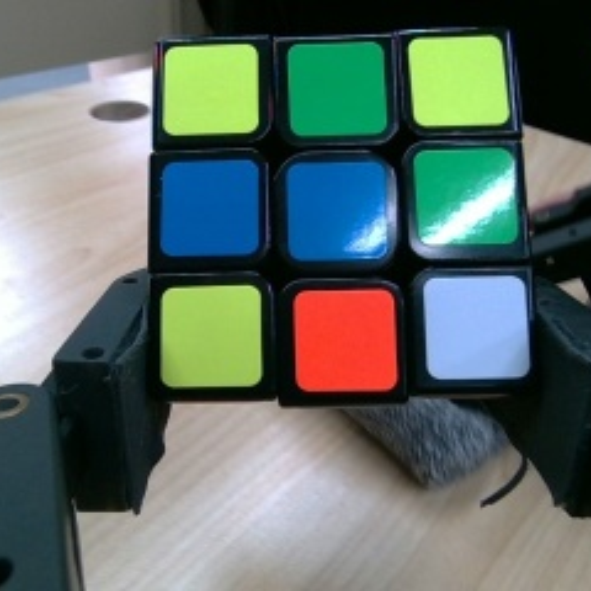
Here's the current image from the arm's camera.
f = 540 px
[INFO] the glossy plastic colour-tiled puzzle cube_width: 2.4 in
